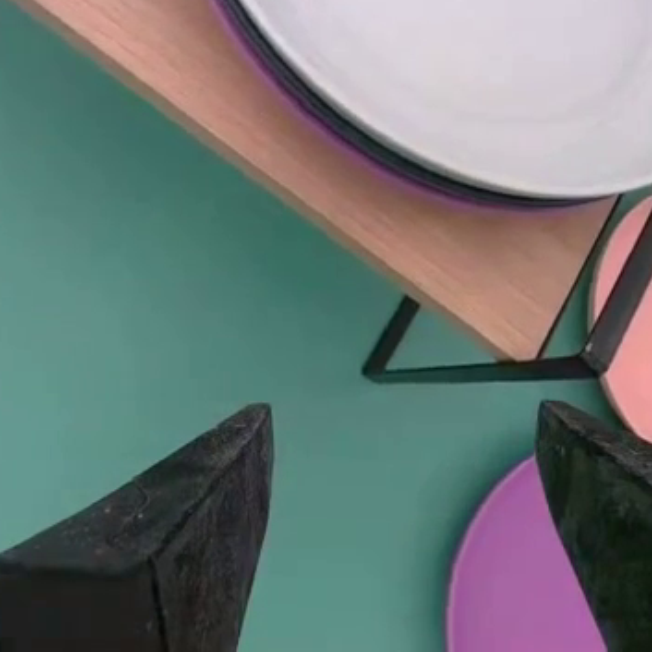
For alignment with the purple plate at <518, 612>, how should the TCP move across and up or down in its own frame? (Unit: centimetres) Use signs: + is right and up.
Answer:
(+8.0, -21.8)
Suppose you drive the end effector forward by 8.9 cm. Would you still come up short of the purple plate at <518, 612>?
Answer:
yes
